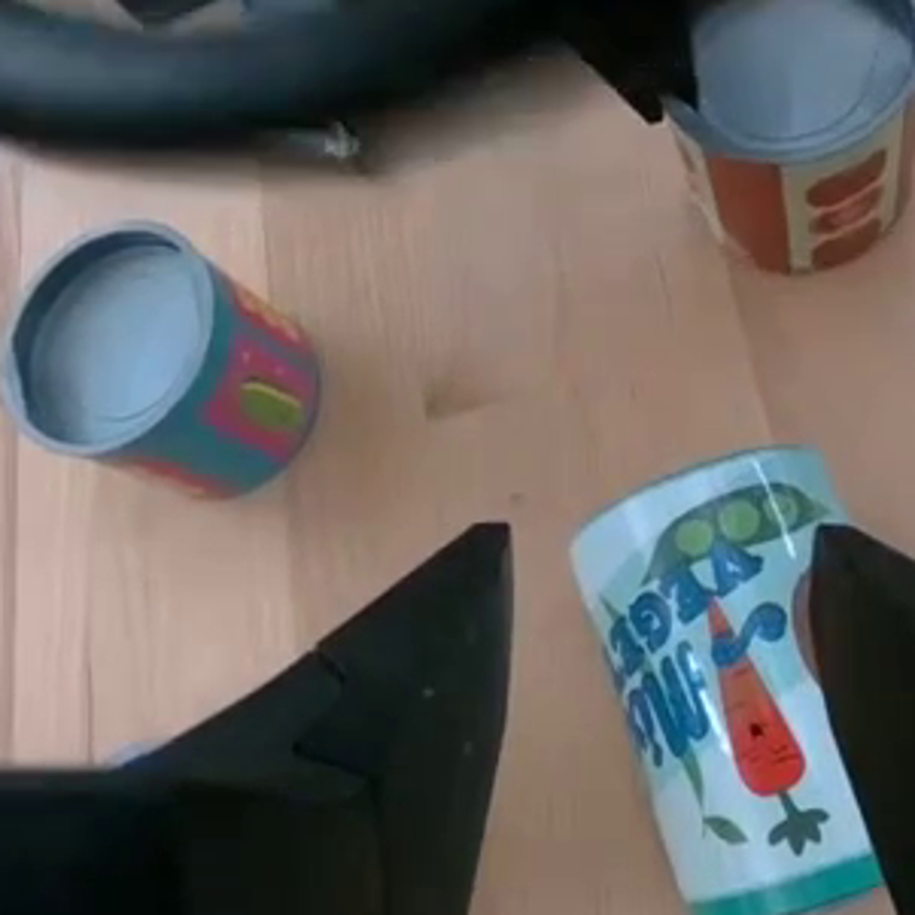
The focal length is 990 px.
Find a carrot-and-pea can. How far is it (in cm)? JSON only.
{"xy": [721, 688], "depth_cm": 18.7}
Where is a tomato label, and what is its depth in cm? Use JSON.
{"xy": [797, 156], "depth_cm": 21.7}
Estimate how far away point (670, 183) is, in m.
0.29
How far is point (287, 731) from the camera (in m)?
0.06
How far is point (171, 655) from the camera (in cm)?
28.3
